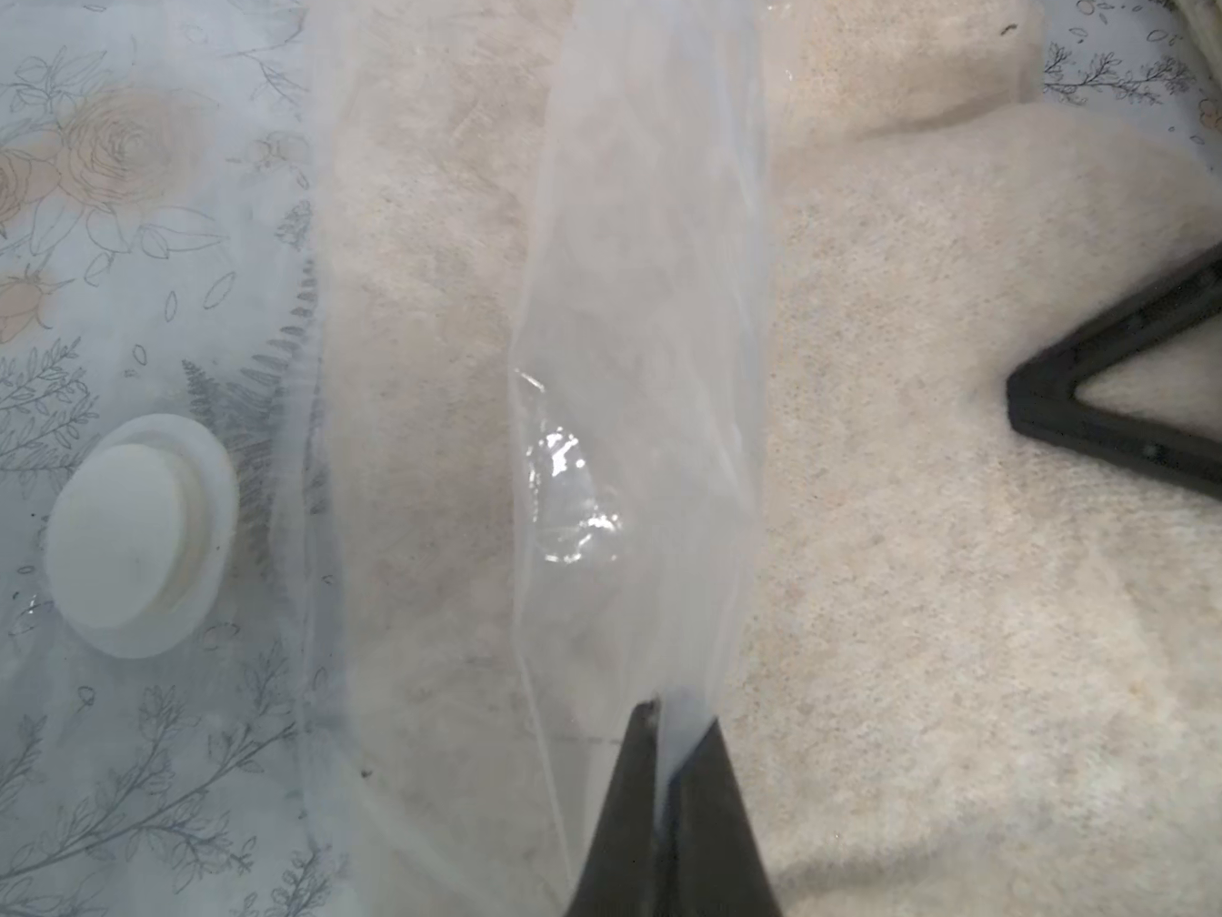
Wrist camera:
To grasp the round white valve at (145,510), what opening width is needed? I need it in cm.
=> 5
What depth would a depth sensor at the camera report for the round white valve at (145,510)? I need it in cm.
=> 17
